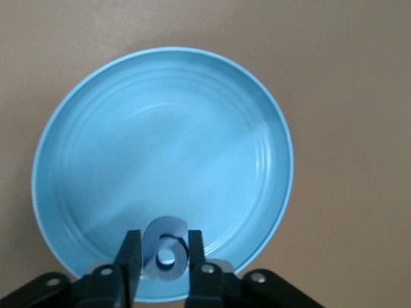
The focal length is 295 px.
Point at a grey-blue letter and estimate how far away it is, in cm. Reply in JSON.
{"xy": [165, 249], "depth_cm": 14.4}
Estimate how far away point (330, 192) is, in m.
0.287
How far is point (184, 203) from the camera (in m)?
0.244
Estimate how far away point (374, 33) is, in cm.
26.6
